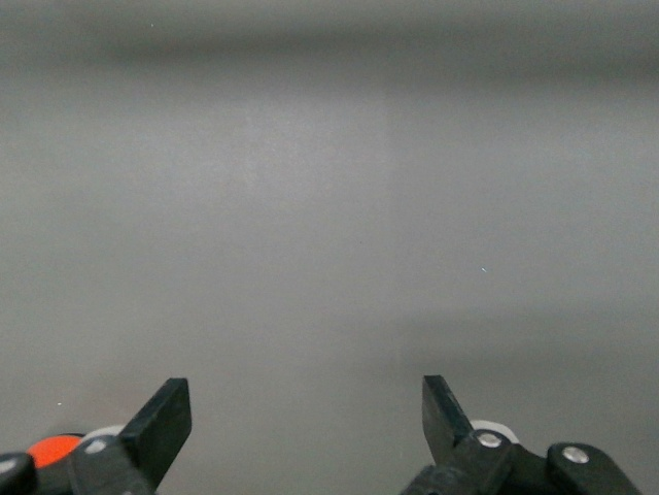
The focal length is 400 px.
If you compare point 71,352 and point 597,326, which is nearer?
point 597,326

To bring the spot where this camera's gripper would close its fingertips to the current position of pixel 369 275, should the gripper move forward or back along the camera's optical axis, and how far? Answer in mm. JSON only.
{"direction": "forward", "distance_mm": 450}

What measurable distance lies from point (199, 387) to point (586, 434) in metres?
0.62

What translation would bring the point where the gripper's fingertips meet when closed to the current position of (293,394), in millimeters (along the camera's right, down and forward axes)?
(-52, 166, 474)

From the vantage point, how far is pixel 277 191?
0.61 m

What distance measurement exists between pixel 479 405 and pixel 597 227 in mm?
325

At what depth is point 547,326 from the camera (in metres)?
0.61

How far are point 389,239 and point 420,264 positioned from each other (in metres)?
0.06

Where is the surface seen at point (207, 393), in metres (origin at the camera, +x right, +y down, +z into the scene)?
(-0.204, 0.230, 0.646)

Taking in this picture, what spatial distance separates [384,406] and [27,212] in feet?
2.13

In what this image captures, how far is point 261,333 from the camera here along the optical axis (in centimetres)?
63.2

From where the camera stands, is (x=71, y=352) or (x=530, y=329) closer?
(x=530, y=329)

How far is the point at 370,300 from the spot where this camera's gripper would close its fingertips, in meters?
0.46

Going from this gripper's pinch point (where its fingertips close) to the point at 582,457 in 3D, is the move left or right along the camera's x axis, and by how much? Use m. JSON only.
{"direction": "right", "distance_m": 0.070}

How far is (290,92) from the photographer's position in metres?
0.60

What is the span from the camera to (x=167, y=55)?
1.970ft

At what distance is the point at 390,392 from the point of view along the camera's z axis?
629 mm

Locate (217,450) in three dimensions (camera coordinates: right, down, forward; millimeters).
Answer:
(-190, 327, 655)

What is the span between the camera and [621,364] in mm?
605

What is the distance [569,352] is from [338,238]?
39.6 cm

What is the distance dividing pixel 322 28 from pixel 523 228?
1.381 ft

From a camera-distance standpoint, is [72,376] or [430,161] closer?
[430,161]

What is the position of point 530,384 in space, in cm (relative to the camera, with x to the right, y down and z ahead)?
(30.8, 20.5, 61.5)

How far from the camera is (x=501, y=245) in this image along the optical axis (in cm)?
59.9

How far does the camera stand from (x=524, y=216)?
59.4cm
